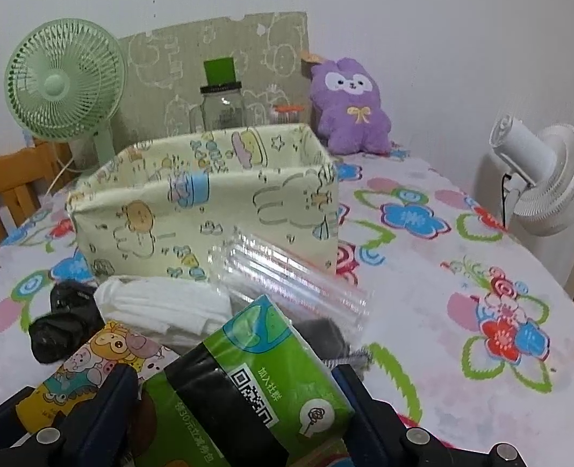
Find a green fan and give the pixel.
(63, 82)
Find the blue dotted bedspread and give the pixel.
blue dotted bedspread not found
